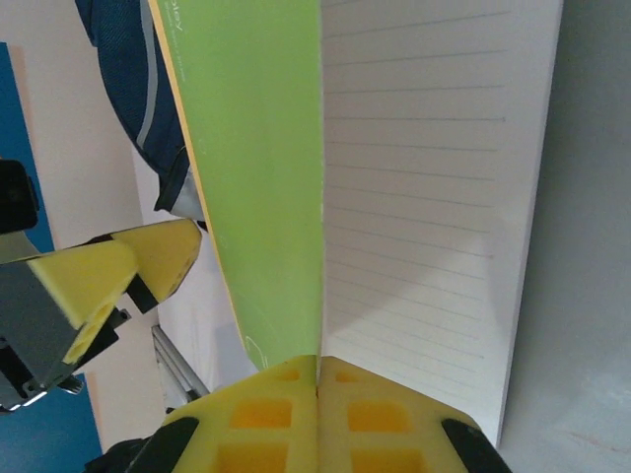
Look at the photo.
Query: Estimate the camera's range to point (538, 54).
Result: 12.2 centimeters from the camera.
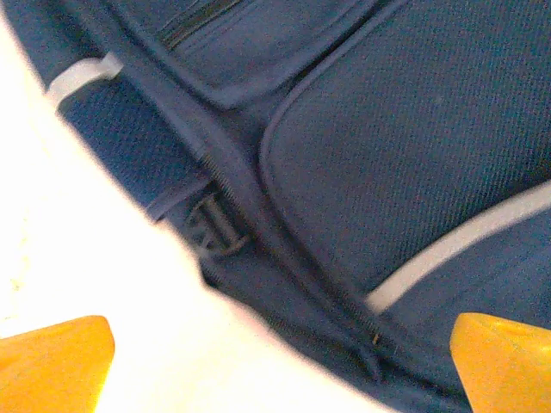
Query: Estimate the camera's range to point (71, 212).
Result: 18.3 centimeters from the camera.
